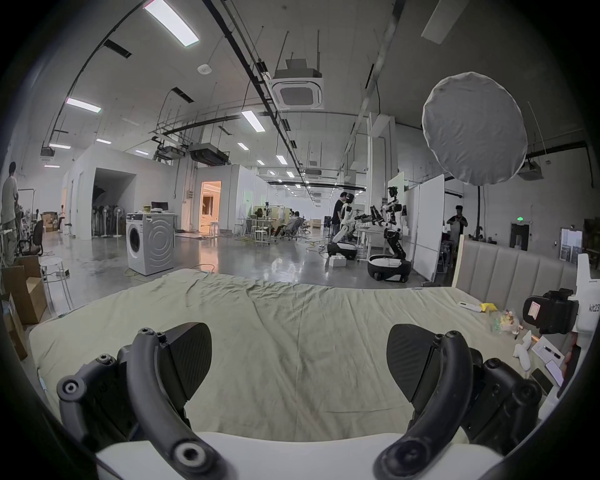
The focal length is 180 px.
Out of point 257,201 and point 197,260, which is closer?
point 197,260

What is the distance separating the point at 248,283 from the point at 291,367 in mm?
647

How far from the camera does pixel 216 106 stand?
13.674 feet

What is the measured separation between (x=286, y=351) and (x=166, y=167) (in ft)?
27.53

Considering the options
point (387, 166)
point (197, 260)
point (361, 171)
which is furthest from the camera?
point (361, 171)

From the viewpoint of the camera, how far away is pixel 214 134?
581.4 centimetres

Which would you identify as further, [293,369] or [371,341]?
[371,341]

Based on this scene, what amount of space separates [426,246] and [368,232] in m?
1.43

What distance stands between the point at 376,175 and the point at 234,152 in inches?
231.38

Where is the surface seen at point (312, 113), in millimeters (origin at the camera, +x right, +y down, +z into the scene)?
(482, -4797, 5599)

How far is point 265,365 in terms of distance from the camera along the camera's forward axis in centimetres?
38.7

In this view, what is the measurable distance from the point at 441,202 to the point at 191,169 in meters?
8.43

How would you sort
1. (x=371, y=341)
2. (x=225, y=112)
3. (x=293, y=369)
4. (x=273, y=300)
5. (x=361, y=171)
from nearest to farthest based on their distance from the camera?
(x=293, y=369) → (x=371, y=341) → (x=273, y=300) → (x=225, y=112) → (x=361, y=171)

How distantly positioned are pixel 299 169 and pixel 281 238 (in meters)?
3.26

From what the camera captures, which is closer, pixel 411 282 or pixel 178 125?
pixel 411 282

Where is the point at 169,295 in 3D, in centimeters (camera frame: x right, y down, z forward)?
(-61.0, 25.6, 66.4)

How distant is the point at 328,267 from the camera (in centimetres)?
334.6

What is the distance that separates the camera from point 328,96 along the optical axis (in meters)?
4.46

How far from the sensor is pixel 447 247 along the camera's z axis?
10.864 ft

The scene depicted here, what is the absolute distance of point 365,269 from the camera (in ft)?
10.59

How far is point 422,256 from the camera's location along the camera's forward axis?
277.3 cm

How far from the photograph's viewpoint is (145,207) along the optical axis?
68.00 inches

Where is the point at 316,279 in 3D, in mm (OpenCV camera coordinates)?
(249, 595, 2684)
